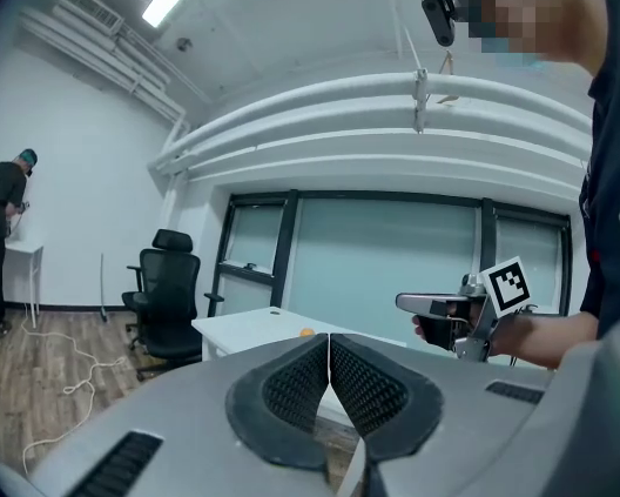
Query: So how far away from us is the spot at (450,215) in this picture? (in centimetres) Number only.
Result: 116.5
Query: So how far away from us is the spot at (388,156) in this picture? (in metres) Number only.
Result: 1.126
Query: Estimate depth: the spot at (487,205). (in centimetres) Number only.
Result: 95.6
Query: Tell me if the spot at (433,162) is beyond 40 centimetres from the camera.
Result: Yes.
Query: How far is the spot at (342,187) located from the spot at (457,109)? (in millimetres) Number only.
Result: 1029
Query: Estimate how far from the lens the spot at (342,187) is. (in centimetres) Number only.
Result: 148.7
